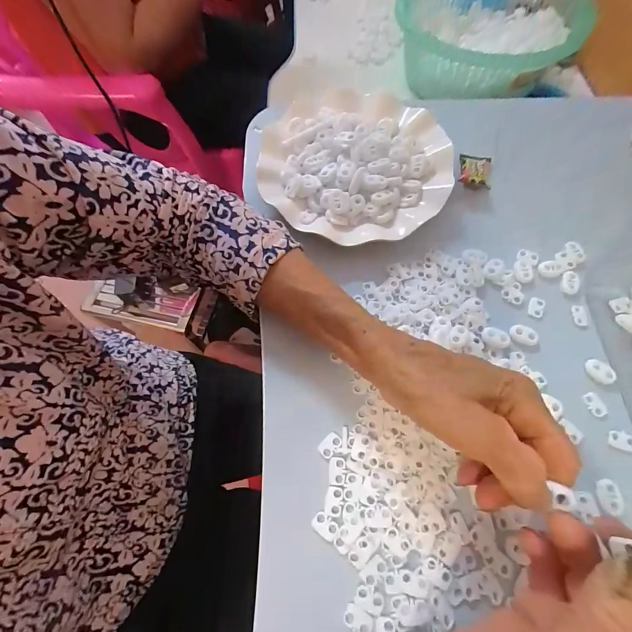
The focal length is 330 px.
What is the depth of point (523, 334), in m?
0.268
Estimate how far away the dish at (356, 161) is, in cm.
32.1
